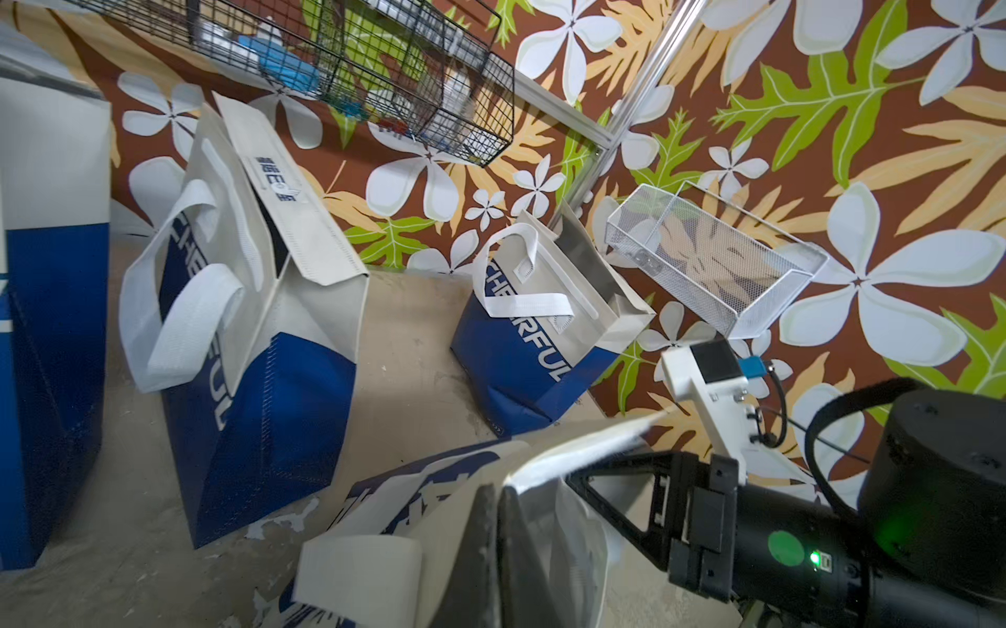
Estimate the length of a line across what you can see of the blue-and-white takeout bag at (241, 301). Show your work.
Real size ≈ 29.2 cm
Edges: (190, 159), (311, 492)
Size in pixels = √((311 - 190)² + (492 - 159)²) = 354 px
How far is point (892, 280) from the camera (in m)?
0.455
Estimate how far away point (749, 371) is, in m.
0.243
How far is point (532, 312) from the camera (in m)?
0.424
